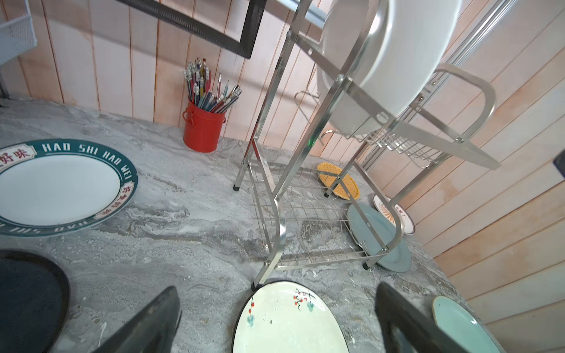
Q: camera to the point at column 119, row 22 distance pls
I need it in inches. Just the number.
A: 16.6
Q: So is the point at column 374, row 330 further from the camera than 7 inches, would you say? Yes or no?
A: yes
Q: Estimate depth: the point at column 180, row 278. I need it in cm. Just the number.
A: 31.9
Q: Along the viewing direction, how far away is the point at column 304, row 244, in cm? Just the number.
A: 47.6
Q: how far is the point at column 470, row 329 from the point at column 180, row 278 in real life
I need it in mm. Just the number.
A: 712
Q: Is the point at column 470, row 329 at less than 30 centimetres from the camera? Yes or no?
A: no
